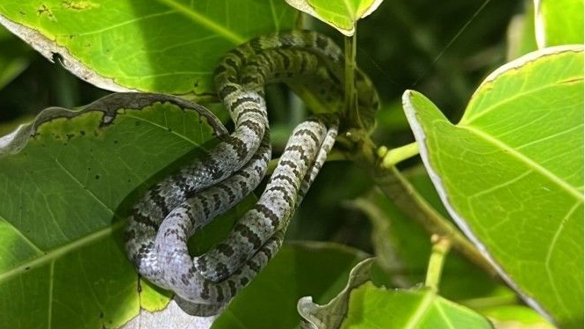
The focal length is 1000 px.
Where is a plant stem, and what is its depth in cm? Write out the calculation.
Pixel: (427, 215)
Endpoints: (373, 167), (497, 276)
Span in pixels = √((497 - 373)² + (276 - 167)²) = 165 px
True span ≈ 5.5 cm
Depth = focal length · true span / span in pixels = 1000 · 5.5 / 165 = 33.3 cm
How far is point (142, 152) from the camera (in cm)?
28.0
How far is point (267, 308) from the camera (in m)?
0.328
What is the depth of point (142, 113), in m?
0.276
